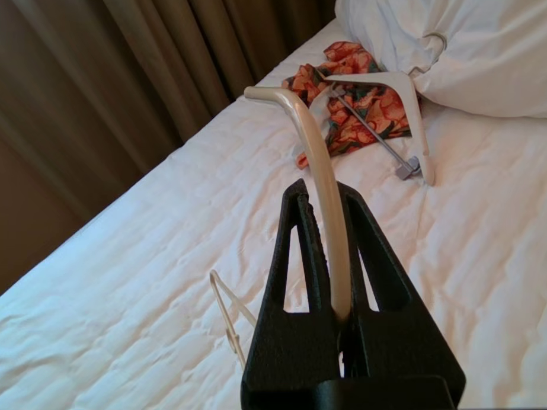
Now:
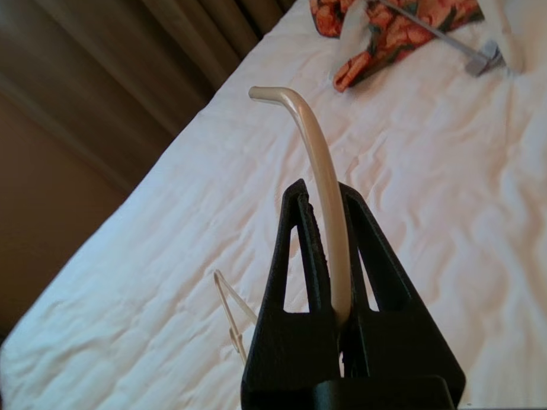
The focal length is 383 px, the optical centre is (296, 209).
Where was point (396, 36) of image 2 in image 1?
[348, 133]
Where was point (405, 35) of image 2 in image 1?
[355, 135]
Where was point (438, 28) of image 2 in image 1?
[380, 135]
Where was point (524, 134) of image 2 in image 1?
[428, 232]
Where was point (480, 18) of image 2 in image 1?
[409, 135]
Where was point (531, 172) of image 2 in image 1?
[430, 261]
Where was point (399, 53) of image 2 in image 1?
[349, 147]
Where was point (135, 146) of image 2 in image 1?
[87, 164]
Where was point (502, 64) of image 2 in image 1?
[421, 176]
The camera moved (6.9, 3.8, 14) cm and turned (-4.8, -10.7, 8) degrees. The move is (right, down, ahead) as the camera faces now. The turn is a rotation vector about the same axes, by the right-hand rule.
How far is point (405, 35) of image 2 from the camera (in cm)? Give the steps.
Match in image 1: (355, 135)
Lens distortion: small
With the camera's turn undone = (355, 135) rotated by (4.8, 10.7, -8) degrees = (419, 84)
Parallax in y = 84 − 35 = 49 px
Pixels from centre = 84 − 209 = -125 px
Depth = (focal length × move down − pixels from centre × move ahead) ÷ parallax = (383 × 3.8 − (-125) × 14) ÷ 49 = (1455.4 − (-1750)) ÷ 49 = 3205.4 ÷ 49 = 65.4 cm
